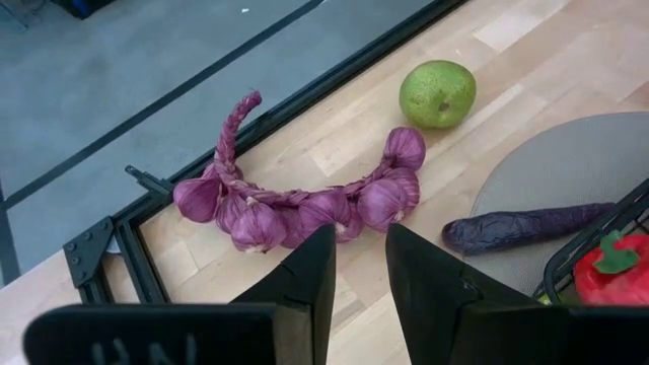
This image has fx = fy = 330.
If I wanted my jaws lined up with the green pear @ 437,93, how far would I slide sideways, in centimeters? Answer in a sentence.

The lateral offset of the green pear @ 437,93 from the gripper fingertips is 10.5 cm to the right.

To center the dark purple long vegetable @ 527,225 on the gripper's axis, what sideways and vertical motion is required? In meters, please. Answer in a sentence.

The alignment correction needed for the dark purple long vegetable @ 527,225 in the tool frame is 0.174 m to the right and 0.081 m down.

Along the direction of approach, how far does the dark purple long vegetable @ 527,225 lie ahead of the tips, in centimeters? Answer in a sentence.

The forward offset of the dark purple long vegetable @ 527,225 from the gripper's fingertips along the approach axis is 17.4 cm.

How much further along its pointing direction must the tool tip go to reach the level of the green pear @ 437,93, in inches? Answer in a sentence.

The axial distance from the jaws to the green pear @ 437,93 is 10.2 in.

